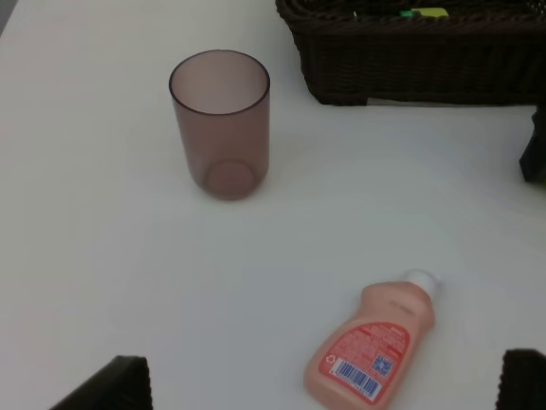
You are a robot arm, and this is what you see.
Q: Up or down: which image direction moves the gripper toward the dark brown basket seen at (498, 51)?
A: Up.
Q: Consider the mauve cup seen at (220, 87). Is the dark brown basket seen at (498, 51) to its right or its left in the image?
A: Right.
